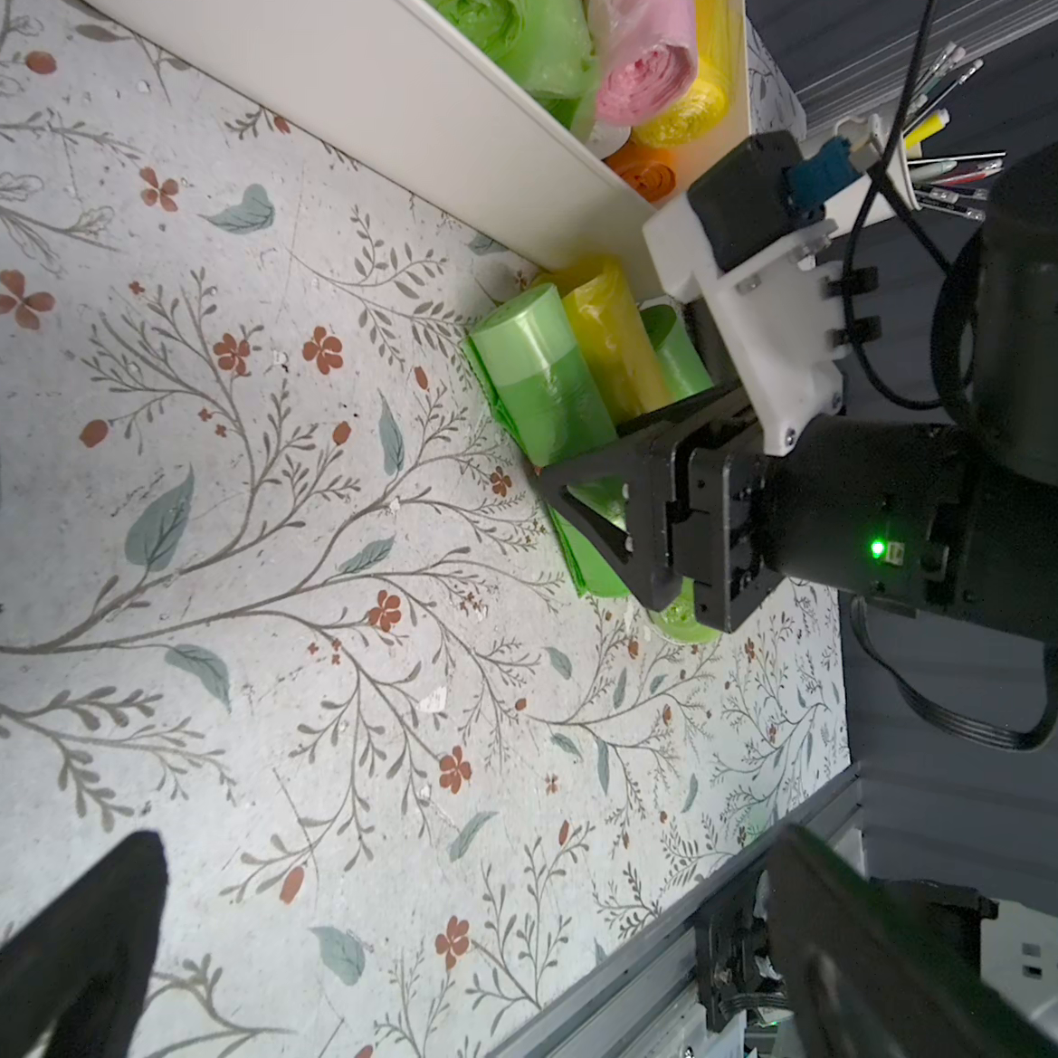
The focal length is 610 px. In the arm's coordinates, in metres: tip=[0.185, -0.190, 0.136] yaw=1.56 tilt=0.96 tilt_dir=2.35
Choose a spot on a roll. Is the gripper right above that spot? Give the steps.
Roll: at (538, 386)
Going straight down, the gripper lands at: (168, 745)
Error right in the image ≈ 0.133 m
Error up in the image ≈ 0.126 m
Image right, in the arm's axes = (cos(yaw), sin(yaw)) = (cos(1.56), sin(1.56)) = (0.011, 1.000)
Image up, in the arm's axes = (-sin(yaw), cos(yaw)) = (-1.000, 0.011)
Move = error right · image right + error up · image up = 0.133 · (0.011, 1.000) + 0.126 · (-1.000, 0.011) = (-0.125, 0.134) m
New position = tip + move = (0.185, -0.190) + (-0.125, 0.134) = (0.060, -0.056) m
Distance to move = √((-0.125)² + 0.134²) = 0.183 m
Lined up (within 0.02 m)? 0.183 ≥ 0.02, so no
